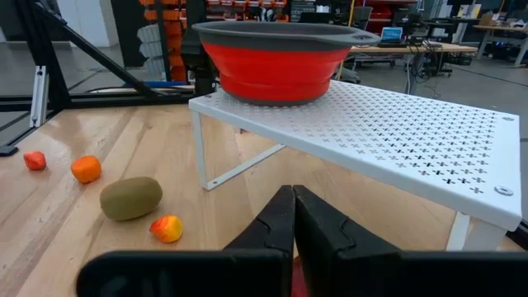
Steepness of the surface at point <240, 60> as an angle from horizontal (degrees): 65 deg
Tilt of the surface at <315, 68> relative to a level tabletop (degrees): 64 deg
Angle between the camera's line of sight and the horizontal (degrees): 29 deg
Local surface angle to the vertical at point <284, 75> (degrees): 25 deg
